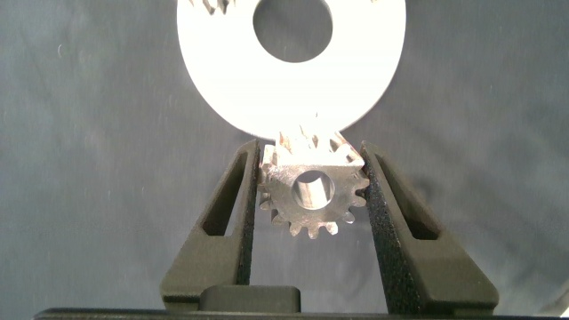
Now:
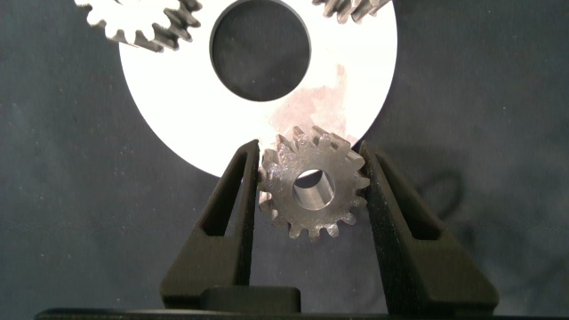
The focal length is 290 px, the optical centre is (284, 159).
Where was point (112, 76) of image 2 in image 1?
[168, 32]
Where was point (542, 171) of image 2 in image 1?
[520, 147]
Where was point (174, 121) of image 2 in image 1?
[216, 74]
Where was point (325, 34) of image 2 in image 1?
[347, 12]
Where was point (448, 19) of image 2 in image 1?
[447, 10]
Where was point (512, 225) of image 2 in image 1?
[494, 193]
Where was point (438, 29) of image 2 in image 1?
[438, 18]
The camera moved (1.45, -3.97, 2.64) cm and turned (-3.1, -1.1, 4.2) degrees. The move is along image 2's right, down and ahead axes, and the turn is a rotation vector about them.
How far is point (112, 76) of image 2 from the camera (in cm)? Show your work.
Same point in image 1: (168, 32)
Lens distortion: small
Corrected for the turn = (168, 32) rotated by (3.1, 1.1, -4.2) degrees = (162, 23)
Disparity in y = 23 - 76 = -53 px
Pixels from centre = 23 - 159 = -136 px
Depth = (focal length × move down - pixels from centre × move ahead) / disparity = (290 × (-3.97) - (-136) × 2.64) / (-53) = (-1151.3 - (-359.04)) / (-53) = -792.26 / (-53) = 14.9 cm
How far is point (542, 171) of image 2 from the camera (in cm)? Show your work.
Same point in image 1: (520, 147)
Lens distortion: small
Corrected for the turn = (520, 147) rotated by (3.1, 1.1, -4.2) degrees = (529, 113)
Disparity in y = 113 - 171 = -58 px
Pixels from centre = 113 - 159 = -46 px
Depth = (focal length × move down - pixels from centre × move ahead) / disparity = (290 × (-3.97) - (-46) × 2.64) / (-58) = (-1151.3 - (-121.44)) / (-58) = -1029.86 / (-58) = 17.8 cm
